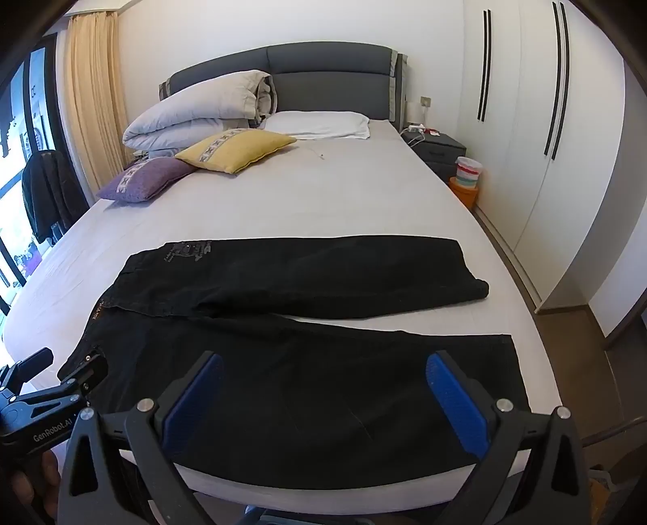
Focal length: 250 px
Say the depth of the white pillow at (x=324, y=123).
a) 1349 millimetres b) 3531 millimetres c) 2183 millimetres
a)
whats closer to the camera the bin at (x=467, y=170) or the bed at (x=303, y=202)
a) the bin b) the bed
b)
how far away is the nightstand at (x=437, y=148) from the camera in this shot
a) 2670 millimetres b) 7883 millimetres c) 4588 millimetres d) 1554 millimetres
d)
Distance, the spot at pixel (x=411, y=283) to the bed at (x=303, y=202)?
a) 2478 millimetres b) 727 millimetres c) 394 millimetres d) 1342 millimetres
c)
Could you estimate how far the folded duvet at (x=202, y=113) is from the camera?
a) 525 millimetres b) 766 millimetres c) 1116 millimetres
c)
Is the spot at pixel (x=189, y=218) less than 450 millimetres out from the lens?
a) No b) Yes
a)
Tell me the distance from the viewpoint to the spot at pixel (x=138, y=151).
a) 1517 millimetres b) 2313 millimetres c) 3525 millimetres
a)
